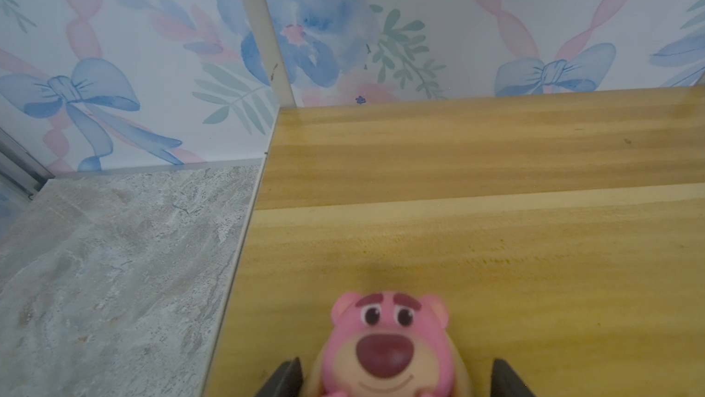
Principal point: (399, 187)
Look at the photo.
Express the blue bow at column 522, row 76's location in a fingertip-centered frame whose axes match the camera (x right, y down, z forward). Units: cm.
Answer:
(15.9, -18.8, 28.9)
